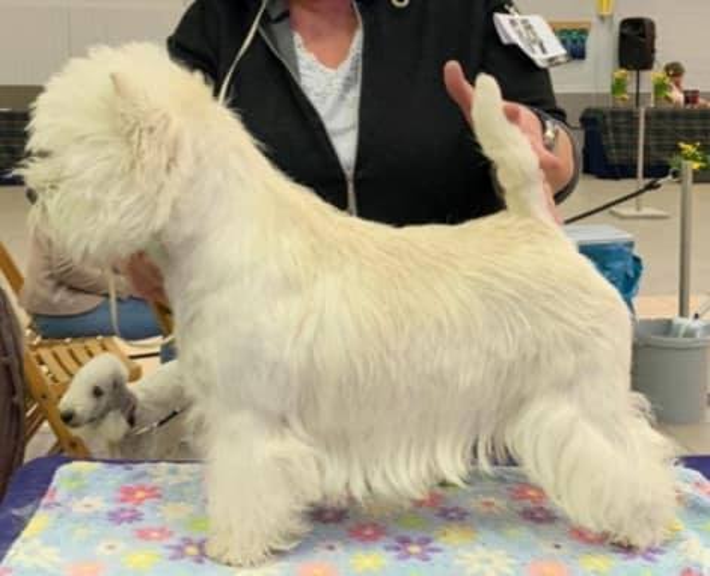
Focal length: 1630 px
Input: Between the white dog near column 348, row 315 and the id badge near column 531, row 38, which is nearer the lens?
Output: the white dog
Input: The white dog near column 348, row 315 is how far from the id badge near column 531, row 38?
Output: around 44 cm
